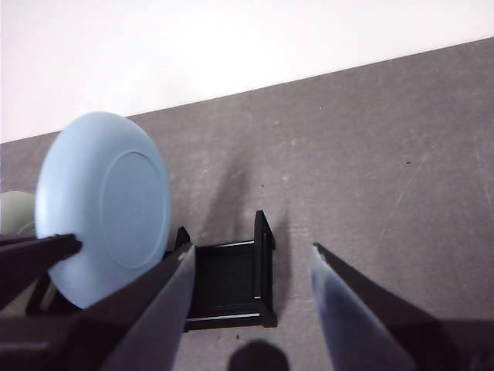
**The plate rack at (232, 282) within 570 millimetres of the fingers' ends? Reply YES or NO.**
YES.

